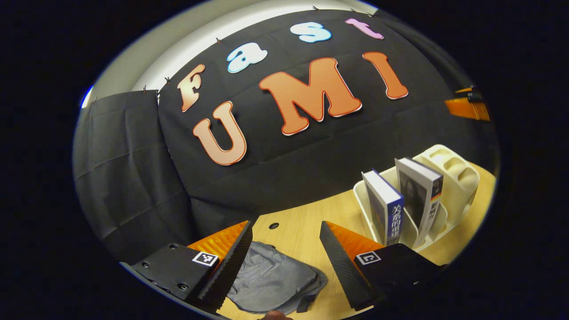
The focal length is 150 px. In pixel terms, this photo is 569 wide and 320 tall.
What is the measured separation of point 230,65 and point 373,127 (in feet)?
2.598

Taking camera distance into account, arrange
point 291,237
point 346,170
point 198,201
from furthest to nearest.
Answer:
point 198,201, point 346,170, point 291,237

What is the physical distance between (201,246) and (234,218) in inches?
35.64

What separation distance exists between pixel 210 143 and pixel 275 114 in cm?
41.0

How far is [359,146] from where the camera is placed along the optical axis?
22.49 inches

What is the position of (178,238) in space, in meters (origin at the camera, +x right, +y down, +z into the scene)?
(-0.665, 0.541, 0.587)

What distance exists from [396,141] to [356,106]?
0.269 meters

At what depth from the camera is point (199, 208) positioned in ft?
2.815

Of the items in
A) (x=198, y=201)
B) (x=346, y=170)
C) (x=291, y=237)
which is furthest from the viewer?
(x=198, y=201)

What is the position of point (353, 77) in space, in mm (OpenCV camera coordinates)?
(304, -422, 456)

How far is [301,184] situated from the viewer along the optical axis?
68.4cm

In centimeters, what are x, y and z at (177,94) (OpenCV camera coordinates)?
(-73.6, -54.3, 67.2)

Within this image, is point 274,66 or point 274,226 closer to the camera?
point 274,66

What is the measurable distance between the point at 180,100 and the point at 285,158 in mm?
837

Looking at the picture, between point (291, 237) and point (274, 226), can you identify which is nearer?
point (291, 237)

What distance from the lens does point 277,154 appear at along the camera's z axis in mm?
644

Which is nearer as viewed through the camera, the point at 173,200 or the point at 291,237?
the point at 291,237

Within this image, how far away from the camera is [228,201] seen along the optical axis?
818 millimetres

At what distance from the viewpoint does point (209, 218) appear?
33.41 inches

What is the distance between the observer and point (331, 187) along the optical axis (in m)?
0.665

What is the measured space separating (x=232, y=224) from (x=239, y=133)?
70.2 centimetres

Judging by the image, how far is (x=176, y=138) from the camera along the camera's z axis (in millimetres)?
765

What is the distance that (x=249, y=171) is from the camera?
70.6 centimetres
